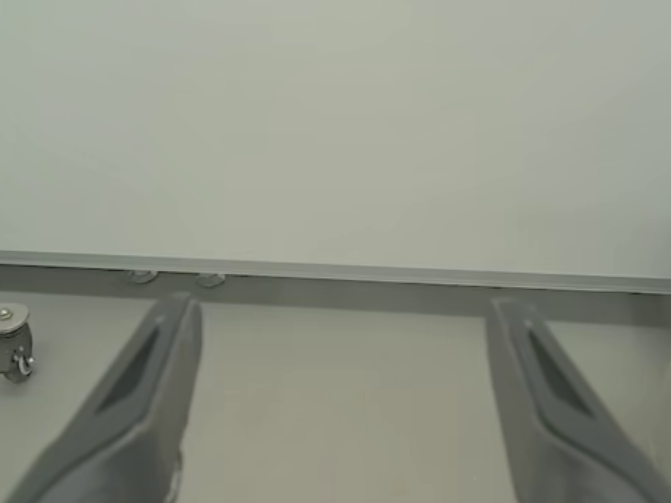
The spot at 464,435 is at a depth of 700 millimetres.
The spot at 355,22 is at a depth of 664 millimetres.
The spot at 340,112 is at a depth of 716 millimetres.
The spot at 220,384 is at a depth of 778 millimetres.
